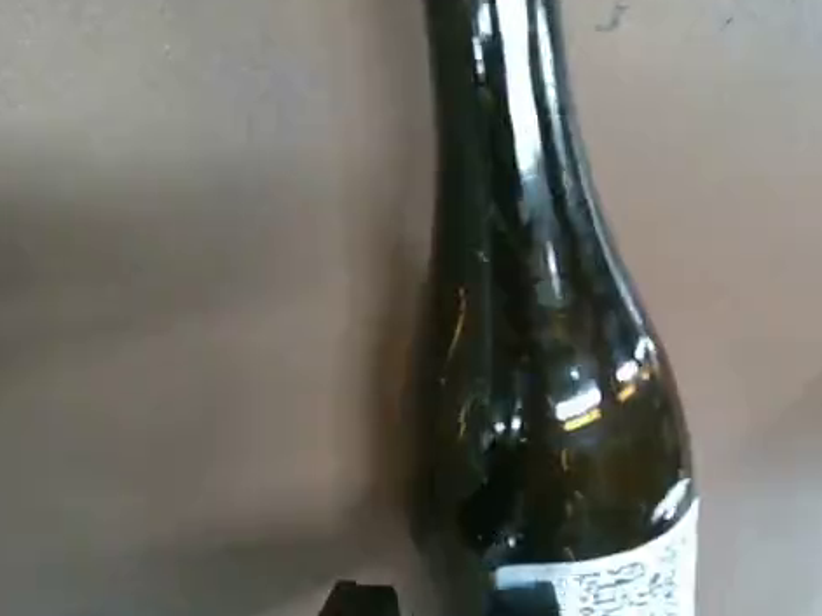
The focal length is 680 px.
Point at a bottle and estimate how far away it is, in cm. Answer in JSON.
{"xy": [554, 445], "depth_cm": 16.0}
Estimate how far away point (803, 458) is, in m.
0.39
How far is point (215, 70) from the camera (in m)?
0.16
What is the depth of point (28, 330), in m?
0.15
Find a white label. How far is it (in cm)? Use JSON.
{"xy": [627, 604], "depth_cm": 17.1}
